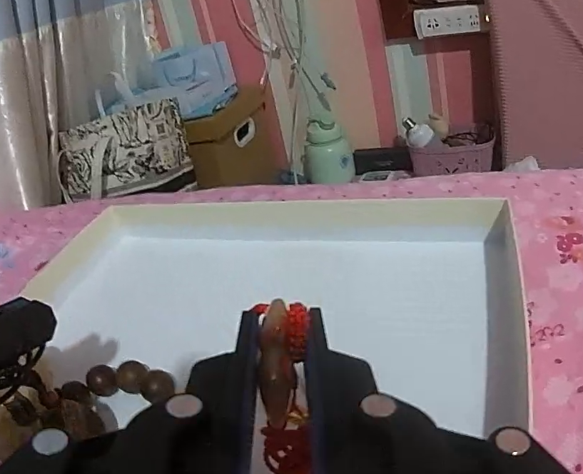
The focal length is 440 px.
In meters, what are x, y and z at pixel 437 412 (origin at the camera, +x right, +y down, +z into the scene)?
(0.067, 0.081, 0.184)

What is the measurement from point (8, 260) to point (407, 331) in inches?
15.43

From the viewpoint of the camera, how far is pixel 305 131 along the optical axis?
40.22 inches

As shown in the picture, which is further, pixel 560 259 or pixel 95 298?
pixel 95 298

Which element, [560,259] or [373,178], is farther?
[373,178]

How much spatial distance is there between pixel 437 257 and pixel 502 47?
651 millimetres

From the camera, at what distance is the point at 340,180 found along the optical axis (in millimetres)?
1012

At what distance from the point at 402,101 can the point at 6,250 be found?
833 mm

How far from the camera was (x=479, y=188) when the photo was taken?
31.5cm

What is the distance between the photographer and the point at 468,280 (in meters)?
0.23

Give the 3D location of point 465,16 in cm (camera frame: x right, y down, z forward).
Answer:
(35.6, -43.8, 75.8)

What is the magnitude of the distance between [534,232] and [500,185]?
68mm

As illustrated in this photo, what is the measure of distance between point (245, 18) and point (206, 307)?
836 millimetres

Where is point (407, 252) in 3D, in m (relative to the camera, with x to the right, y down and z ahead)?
(0.072, 0.010, 0.268)

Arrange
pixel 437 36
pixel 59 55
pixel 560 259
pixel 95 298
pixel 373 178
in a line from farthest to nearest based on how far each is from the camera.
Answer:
pixel 373 178 → pixel 437 36 → pixel 59 55 → pixel 95 298 → pixel 560 259

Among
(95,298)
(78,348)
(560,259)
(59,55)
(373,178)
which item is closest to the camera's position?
(560,259)

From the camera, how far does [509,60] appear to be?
0.71 m

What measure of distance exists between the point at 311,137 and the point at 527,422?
2.988ft

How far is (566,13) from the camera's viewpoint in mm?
637

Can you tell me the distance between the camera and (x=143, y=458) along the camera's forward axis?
0.06 meters

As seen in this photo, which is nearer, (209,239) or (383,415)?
(383,415)

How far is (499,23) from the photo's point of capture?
2.253 feet

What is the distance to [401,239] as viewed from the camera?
10.82 inches
